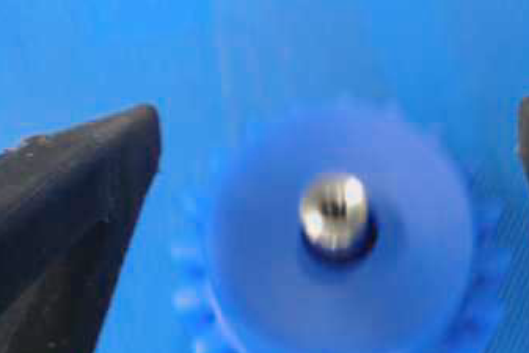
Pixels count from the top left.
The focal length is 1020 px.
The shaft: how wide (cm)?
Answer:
1.2 centimeters
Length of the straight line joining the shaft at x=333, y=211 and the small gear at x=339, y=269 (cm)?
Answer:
1.0 centimeters
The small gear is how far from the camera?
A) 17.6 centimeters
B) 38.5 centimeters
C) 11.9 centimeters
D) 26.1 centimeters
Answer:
A) 17.6 centimeters
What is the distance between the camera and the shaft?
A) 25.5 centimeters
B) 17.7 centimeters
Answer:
B) 17.7 centimeters
